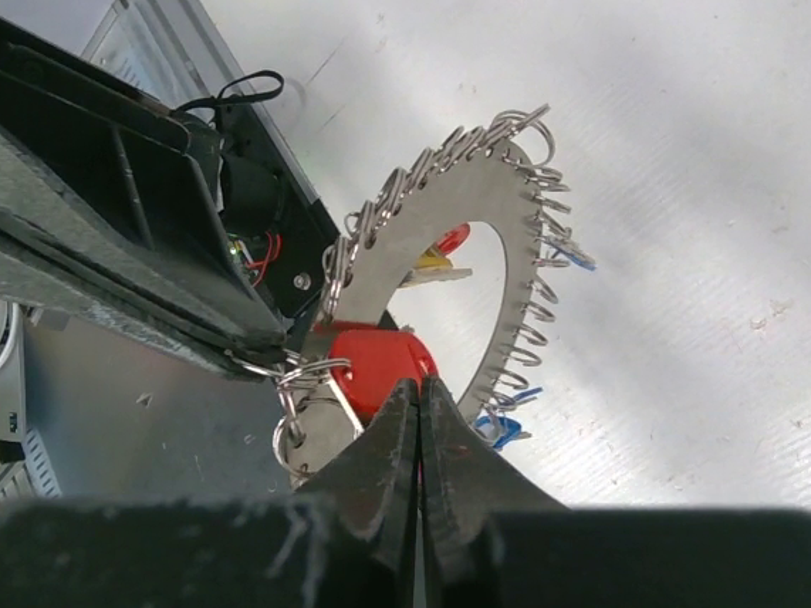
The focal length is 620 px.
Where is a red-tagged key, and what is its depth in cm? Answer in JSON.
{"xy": [388, 355], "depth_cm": 15.9}
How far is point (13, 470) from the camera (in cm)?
71.1
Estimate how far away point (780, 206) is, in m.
0.33
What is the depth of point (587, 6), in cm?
38.0
